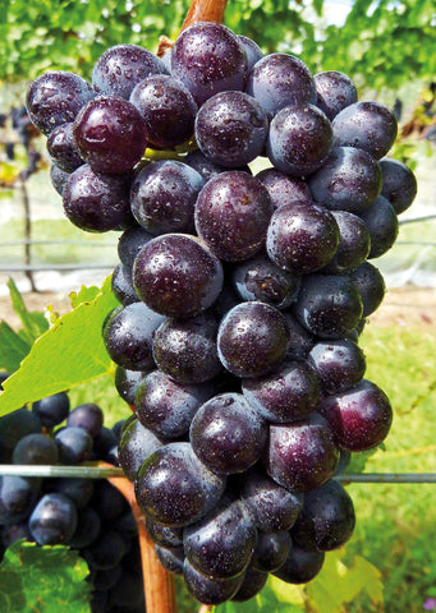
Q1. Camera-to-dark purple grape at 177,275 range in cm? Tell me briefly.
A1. Looks like 25.3 cm.

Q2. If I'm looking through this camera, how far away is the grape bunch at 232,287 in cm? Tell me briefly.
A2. Estimated at 27.8 cm.

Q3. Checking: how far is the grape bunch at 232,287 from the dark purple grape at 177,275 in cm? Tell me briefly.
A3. ~3.0 cm

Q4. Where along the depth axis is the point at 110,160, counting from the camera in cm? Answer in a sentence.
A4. It's 25.2 cm away.

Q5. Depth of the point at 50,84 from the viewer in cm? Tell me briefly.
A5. 27.1 cm, roughly.

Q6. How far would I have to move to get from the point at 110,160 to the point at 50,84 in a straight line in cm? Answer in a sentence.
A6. They're about 3.8 cm apart.

